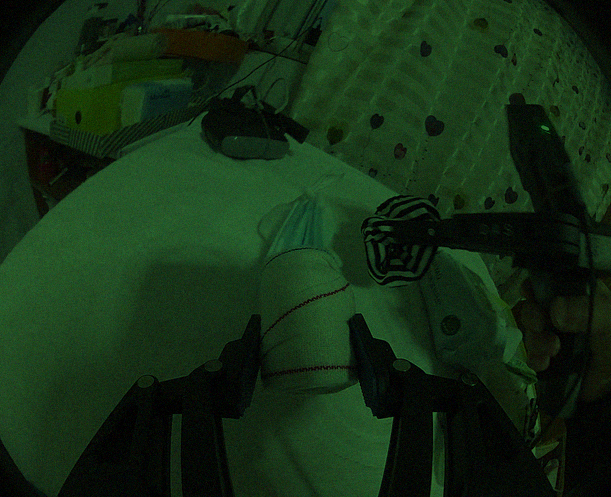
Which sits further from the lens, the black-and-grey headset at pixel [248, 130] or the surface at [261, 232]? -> the black-and-grey headset at pixel [248, 130]
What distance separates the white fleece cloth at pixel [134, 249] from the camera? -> 159 millimeters
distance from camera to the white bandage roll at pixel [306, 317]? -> 97 millimeters
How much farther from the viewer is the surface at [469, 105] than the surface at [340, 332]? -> 331 millimeters
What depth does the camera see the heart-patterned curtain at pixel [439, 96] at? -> 471 millimeters
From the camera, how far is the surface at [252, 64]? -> 524 millimeters
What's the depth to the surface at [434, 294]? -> 249 millimeters
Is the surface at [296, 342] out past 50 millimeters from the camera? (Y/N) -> Y
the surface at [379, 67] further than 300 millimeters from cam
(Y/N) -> Y
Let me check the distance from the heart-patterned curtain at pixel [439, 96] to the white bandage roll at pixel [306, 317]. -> 728 millimeters
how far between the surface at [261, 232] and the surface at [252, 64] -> 649 millimeters
